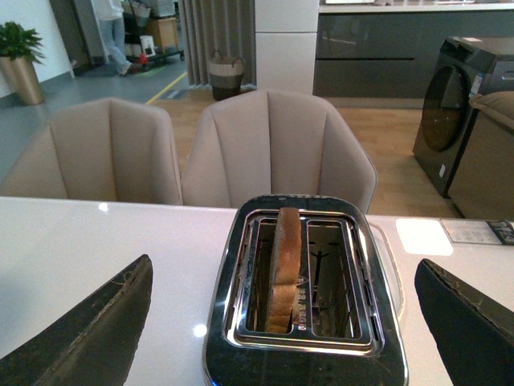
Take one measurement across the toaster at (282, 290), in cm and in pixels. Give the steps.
True size ≈ 15.4 cm
Endpoints: (214, 290), (389, 290)
Apparent size = 389 - 214 = 175 px
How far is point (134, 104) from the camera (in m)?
0.844
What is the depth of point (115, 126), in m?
0.850
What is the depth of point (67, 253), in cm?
60.9
